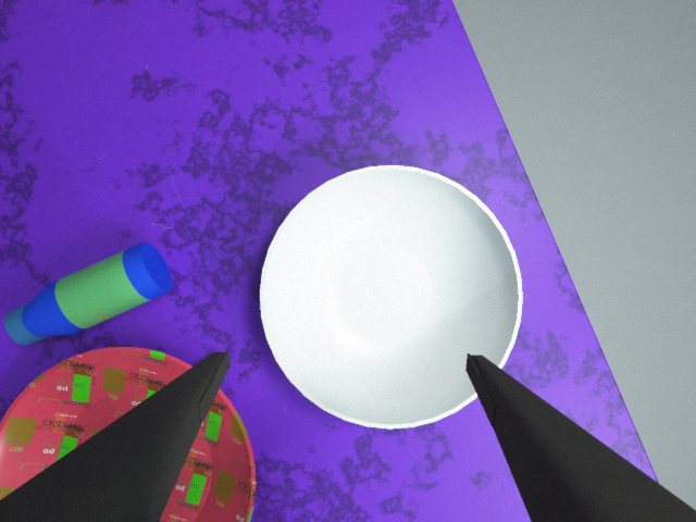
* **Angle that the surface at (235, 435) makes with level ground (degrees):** 33
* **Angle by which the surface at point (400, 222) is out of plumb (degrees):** 61
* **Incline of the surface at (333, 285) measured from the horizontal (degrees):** 5
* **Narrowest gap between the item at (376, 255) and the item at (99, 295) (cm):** 8.1
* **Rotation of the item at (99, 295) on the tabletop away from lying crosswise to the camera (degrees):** 24
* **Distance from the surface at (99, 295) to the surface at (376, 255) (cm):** 21.6
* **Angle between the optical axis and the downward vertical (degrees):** 2
